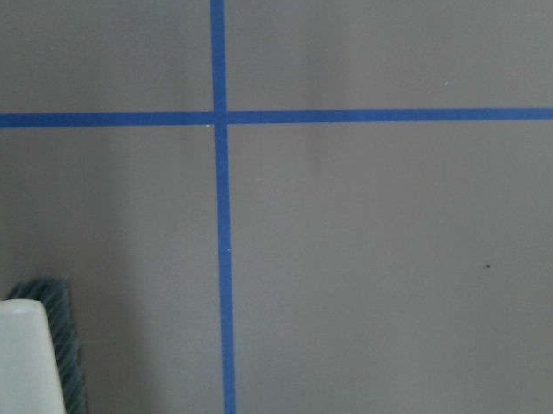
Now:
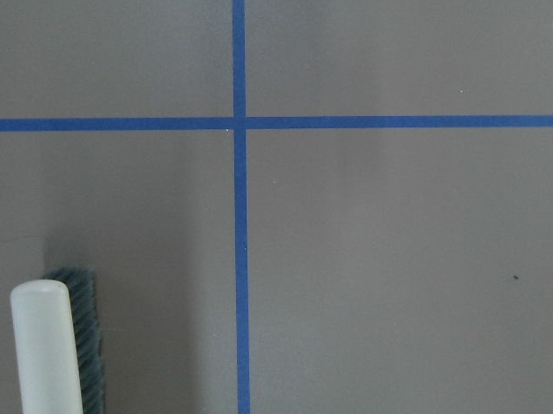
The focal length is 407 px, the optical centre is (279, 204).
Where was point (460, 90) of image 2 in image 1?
[444, 84]
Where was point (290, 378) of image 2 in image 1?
[275, 373]
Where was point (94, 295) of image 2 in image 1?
[69, 304]
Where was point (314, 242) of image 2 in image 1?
[299, 240]
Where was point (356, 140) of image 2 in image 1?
[341, 135]
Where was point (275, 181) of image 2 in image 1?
[258, 179]
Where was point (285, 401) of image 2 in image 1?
[271, 394]
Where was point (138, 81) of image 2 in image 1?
[106, 71]
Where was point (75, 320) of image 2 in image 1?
[53, 337]
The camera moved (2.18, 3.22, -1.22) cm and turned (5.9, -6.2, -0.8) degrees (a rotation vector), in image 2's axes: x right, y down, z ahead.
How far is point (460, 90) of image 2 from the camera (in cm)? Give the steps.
Same point in image 1: (444, 84)
Lens distortion: small
Without the rotation = (444, 84) rotated by (-5.9, 6.2, 0.8) degrees = (494, 126)
Disparity in y = 126 - 90 = 36 px
Pixels from centre = 126 - 204 = -78 px
Depth = (focal length × move down - pixels from centre × move ahead) / disparity = (407 × 3.22 - (-78) × (-1.22)) / 36 = (1310.54 - 95.16) / 36 = 1215.38 / 36 = 33.8 cm
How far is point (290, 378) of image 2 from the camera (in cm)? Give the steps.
Same point in image 1: (275, 373)
Lens distortion: small
Without the rotation = (275, 373) rotated by (-5.9, 6.2, 0.8) degrees = (317, 426)
Disparity in y = 426 - 378 = 48 px
Pixels from centre = 426 - 204 = 222 px
Depth = (focal length × move down - pixels from centre × move ahead) / disparity = (407 × 3.22 - 222 × (-1.22)) / 48 = (1310.54 - (-270.84)) / 48 = 1581.38 / 48 = 32.9 cm
